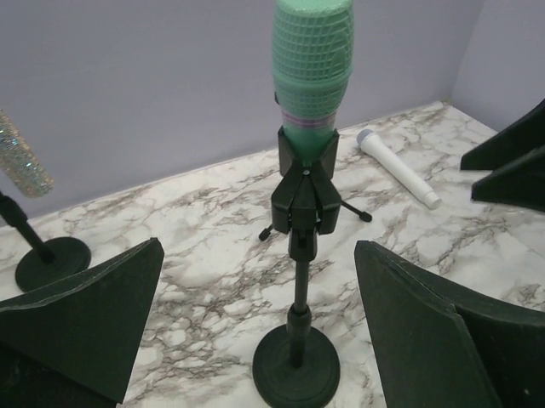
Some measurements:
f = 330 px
Q1. Give an estimate of the distance between the white mic at 398,169 and the point at 514,76. In cm, please. Answer in a sentence.
A1. The white mic at 398,169 and the point at 514,76 are 39.1 centimeters apart.

Q2. I want to know how far the point at 213,25 is from the camera. In cm, please. Answer in a sentence.
A2. The scene depth at the point at 213,25 is 55.5 centimeters.

Q3. Which is farther from the spot the photo was taken from, the point at 12,273 or the white mic at 398,169? Answer in a sentence.
A3. Of the point at 12,273 and the white mic at 398,169, the one sitting further away is the white mic at 398,169.

Q4. Of the point at 174,119 and the point at 319,195, which lies nearer to the camera? Answer in a sentence.
A4. The nearer to the camera, of the point at 174,119 and the point at 319,195, is the point at 319,195.

Q5. How far does the point at 388,382 lie from the point of view of this shot? In cm, please. Answer in a sentence.
A5. From the look of it, the point at 388,382 is 11.0 centimeters from the camera.

Q6. What's the depth to the point at 514,76? In cm, please. Answer in a sentence.
A6. In this image, the depth of the point at 514,76 is roughly 75.2 centimeters.

Q7. Quick one: depth of the point at 81,55? In cm, please. Answer in a sentence.
A7. Looking through the camera, the point at 81,55 is about 50.5 centimeters away.

